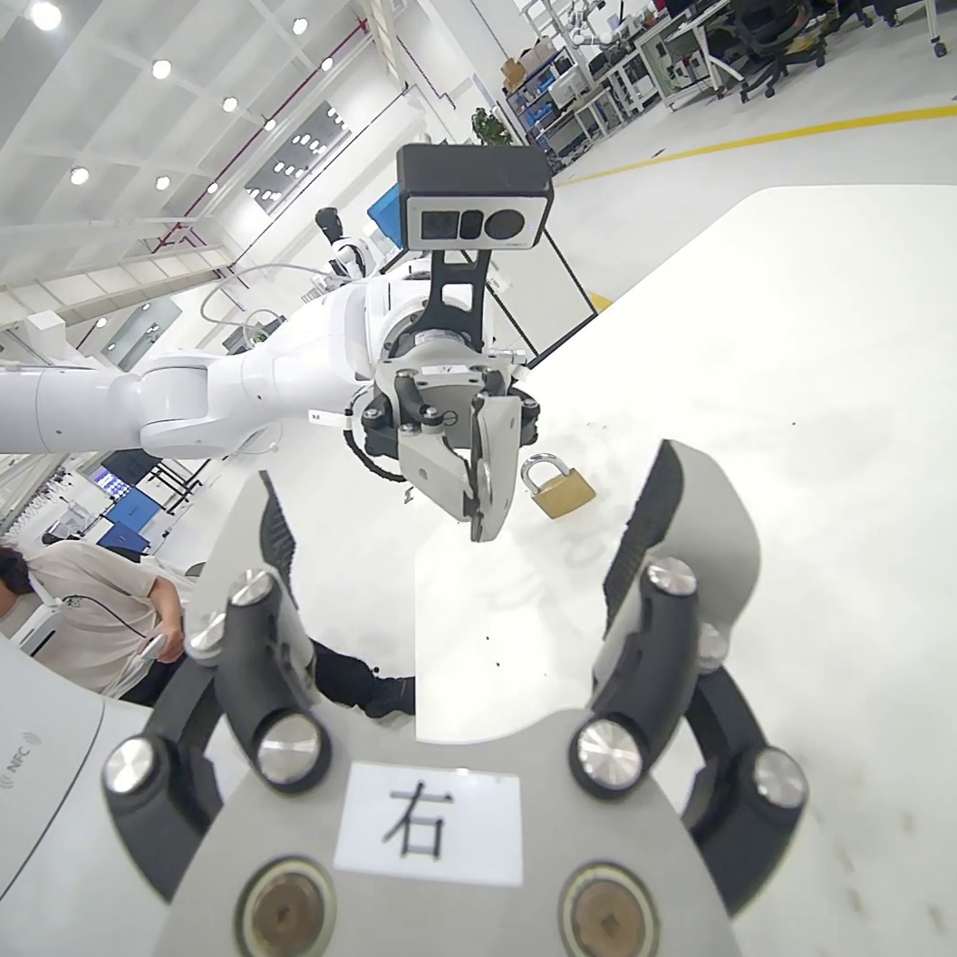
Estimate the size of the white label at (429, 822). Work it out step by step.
Real size: about 2.2 cm
Opposite edges: (343, 814), (521, 832)
Size in the image = sqrt((521 - 343)^2 + (832 - 814)^2) = 179 px
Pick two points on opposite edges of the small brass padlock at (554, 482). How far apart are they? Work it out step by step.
Real size: about 4.1 cm
Opposite edges: (534, 501), (571, 468)
Size in the image = sqrt((571 - 534)^2 + (501 - 468)^2) = 50 px
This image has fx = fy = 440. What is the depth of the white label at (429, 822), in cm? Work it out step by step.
Depth = focal length * real size / size in the image = 440 * 2.2 / 179 = 5.4 cm
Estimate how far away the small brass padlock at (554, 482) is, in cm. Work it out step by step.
Depth = focal length * real size / size in the image = 440 * 4.1 / 50 = 36.1 cm
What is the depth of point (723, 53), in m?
2.996
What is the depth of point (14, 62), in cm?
248.2
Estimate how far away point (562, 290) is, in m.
2.212
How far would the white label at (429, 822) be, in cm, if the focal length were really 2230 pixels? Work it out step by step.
Depth = focal length * real size / size in the image = 2230 * 2.2 / 179 = 27.4 cm
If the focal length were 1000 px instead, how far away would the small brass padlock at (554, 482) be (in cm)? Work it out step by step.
Depth = focal length * real size / size in the image = 1000 * 4.1 / 50 = 82.0 cm
